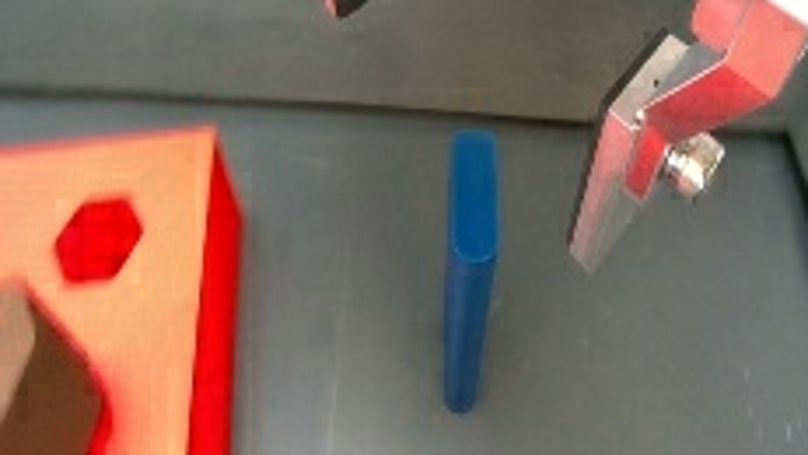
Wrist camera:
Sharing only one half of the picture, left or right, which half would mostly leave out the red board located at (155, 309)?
Right.
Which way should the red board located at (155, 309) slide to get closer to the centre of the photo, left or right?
Right.
